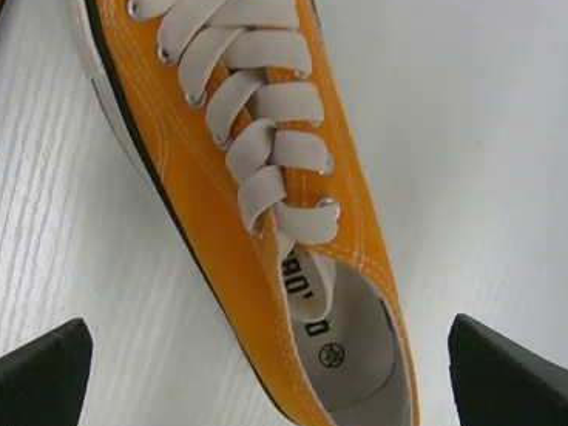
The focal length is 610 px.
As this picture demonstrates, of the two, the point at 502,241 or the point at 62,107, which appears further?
the point at 502,241

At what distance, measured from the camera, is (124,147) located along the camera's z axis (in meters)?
0.235

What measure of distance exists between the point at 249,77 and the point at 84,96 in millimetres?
79

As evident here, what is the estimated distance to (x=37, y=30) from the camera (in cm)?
23.5

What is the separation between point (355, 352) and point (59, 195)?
138 millimetres

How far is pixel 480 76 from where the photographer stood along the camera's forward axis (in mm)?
281

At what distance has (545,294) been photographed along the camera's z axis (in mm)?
307

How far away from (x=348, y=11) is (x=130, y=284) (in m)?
0.148

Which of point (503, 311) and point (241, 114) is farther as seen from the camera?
point (503, 311)

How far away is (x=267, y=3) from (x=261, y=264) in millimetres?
86

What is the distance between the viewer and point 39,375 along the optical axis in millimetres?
113

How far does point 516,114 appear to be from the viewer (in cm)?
28.8

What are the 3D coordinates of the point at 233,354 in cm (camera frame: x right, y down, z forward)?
(-2.3, 6.4, 27.1)

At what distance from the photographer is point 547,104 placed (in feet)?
0.955

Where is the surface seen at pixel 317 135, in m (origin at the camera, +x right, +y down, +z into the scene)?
(0.011, -0.026, 0.205)

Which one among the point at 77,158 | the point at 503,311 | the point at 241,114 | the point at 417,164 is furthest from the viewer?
the point at 503,311

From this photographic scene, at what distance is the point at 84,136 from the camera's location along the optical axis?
24.4 centimetres

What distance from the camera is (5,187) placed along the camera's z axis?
239 mm

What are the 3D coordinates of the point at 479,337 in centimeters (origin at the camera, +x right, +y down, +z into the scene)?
(4.1, 2.6, 12.5)

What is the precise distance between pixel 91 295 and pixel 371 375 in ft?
0.399

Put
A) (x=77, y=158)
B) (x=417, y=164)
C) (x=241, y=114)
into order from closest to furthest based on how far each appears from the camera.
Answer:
(x=241, y=114), (x=77, y=158), (x=417, y=164)

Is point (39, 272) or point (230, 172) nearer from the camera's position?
point (230, 172)

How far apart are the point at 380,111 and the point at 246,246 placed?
9.9cm
